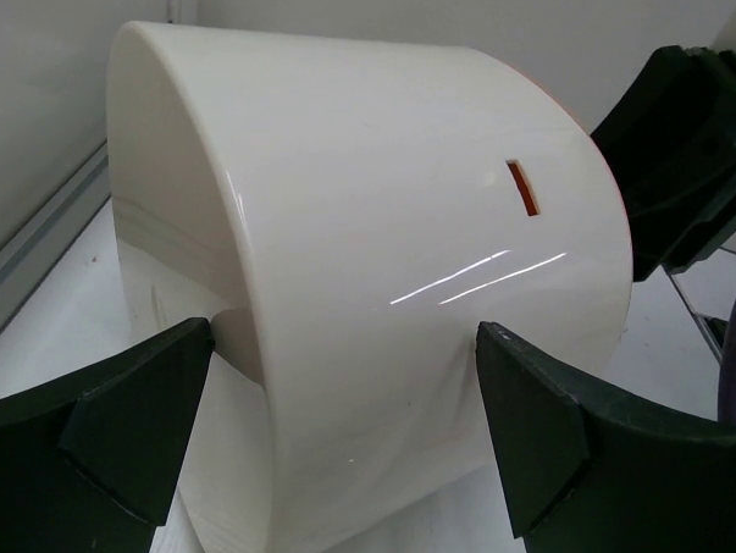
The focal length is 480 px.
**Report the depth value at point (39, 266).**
The distance from the camera to point (39, 266) is 14.4 in.

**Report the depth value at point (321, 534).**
The distance from the camera to point (321, 534) is 6.5 in.

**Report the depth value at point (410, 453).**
The distance from the camera to point (410, 453) is 6.3 in.

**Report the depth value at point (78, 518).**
The distance from the camera to point (78, 518) is 3.2 in.

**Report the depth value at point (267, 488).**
The distance from the camera to point (267, 488) is 5.5 in.

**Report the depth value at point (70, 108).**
The distance from the camera to point (70, 108) is 16.7 in.

